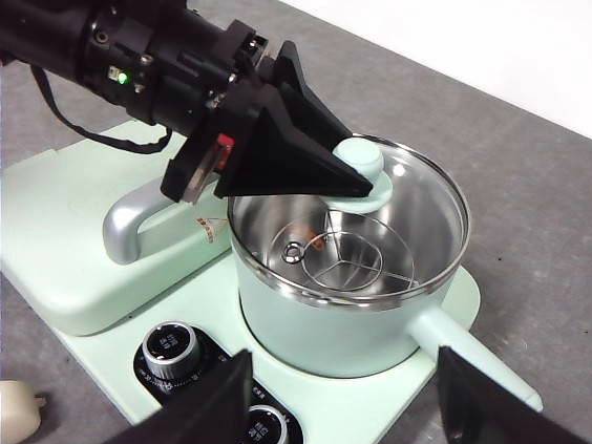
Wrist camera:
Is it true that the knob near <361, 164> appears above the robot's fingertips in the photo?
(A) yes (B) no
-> A
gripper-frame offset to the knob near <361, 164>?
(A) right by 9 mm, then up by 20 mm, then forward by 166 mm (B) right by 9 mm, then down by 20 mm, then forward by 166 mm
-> A
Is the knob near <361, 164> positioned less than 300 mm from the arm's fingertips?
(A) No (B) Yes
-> B
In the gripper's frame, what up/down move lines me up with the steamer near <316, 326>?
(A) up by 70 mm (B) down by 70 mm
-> B
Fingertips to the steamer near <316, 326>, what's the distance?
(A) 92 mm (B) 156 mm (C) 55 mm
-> B
